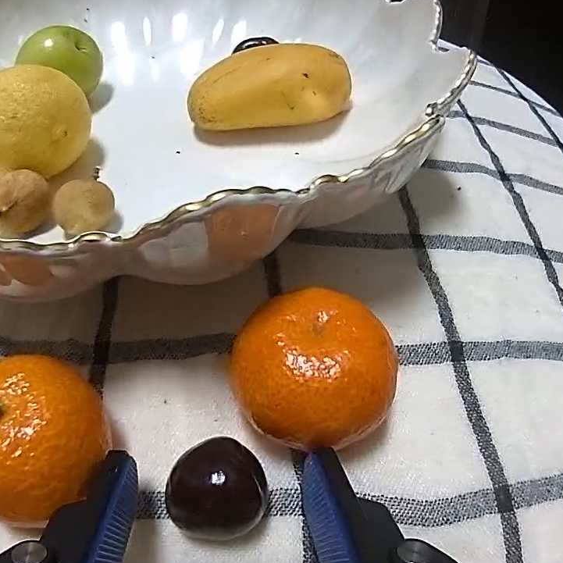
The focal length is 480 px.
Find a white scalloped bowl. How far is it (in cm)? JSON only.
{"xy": [204, 204], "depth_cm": 9.7}
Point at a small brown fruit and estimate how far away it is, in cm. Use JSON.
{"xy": [18, 204], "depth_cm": 16.8}
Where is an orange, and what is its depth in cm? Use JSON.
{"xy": [313, 366], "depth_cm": 11.6}
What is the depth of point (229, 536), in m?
0.117
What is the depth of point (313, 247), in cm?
18.2
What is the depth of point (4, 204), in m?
0.167
